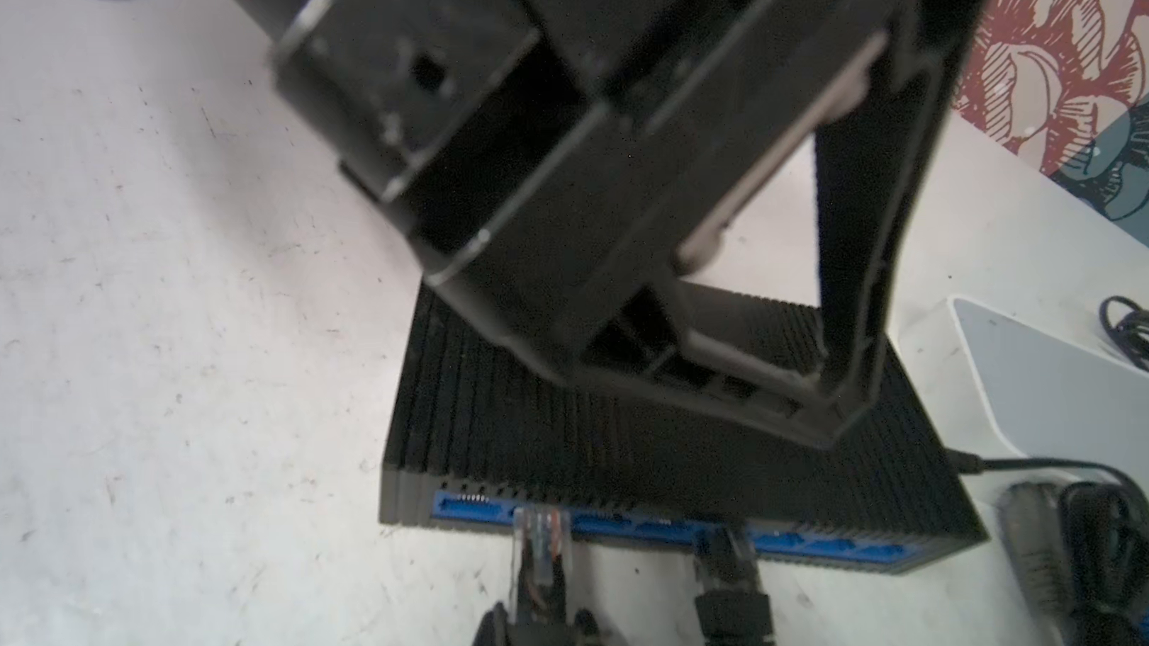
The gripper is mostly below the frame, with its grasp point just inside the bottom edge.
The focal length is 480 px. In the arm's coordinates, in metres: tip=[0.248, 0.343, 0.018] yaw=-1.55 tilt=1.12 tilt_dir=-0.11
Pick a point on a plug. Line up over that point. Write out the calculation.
Plug: pixel (541, 533)
Where the gripper would land: (532, 633)
Offset right in the picture: about 0.000 m
Offset up in the picture: about 0.017 m
Picture right, in the arm's axes = (cos(yaw), sin(yaw)) = (cos(-1.55), sin(-1.55)) = (0.021, -1.000)
Picture up, in the arm's axes = (-sin(yaw), cos(yaw)) = (1.000, 0.021)
Move = offset right * picture right + offset up * picture up = 0.000 * (0.021, -1.000) + 0.017 * (1.000, 0.021) = (0.017, 0.000) m
New position = tip + move = (0.248, 0.343) + (0.017, 0.000) = (0.265, 0.343) m
Distance to move = sqrt(0.017^2 + 0.000^2) = 0.017 m
Already lined up (within 0.02 m)? 0.017 < 0.02, so yes
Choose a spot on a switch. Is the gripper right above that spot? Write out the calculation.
Switch: pixel (507, 442)
Where the gripper would land: (532, 633)
Offset right in the picture: about -0.009 m
Offset up in the picture: about 0.031 m
Picture right, in the arm's axes = (cos(yaw), sin(yaw)) = (cos(-1.55), sin(-1.55)) = (0.021, -1.000)
Picture up, in the arm's axes = (-sin(yaw), cos(yaw)) = (1.000, 0.021)
Move = offset right * picture right + offset up * picture up = -0.009 * (0.021, -1.000) + 0.031 * (1.000, 0.021) = (0.031, 0.010) m
New position = tip + move = (0.248, 0.343) + (0.031, 0.010) = (0.279, 0.353) m
Distance to move = sqrt(0.031^2 + 0.010^2) = 0.033 m
Lined up (within 0.02 m)? 0.033 >= 0.02, so no
